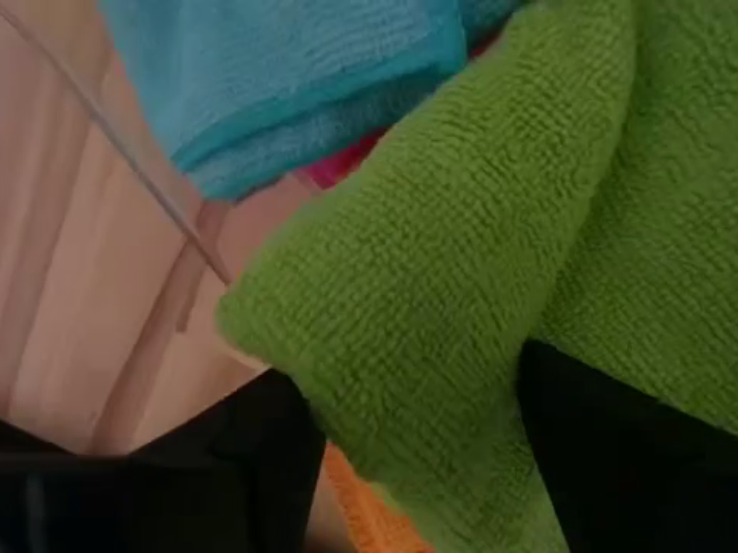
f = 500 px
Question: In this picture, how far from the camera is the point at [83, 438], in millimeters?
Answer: About 273 mm.

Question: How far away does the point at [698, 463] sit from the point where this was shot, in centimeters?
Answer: 5.6 cm.

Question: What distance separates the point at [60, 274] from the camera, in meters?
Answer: 0.245 m, roughly.

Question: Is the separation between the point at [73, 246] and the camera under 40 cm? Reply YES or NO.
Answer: YES.

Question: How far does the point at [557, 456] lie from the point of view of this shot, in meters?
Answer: That's 0.083 m.

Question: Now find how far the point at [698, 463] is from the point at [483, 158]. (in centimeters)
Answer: Just about 5.6 cm.

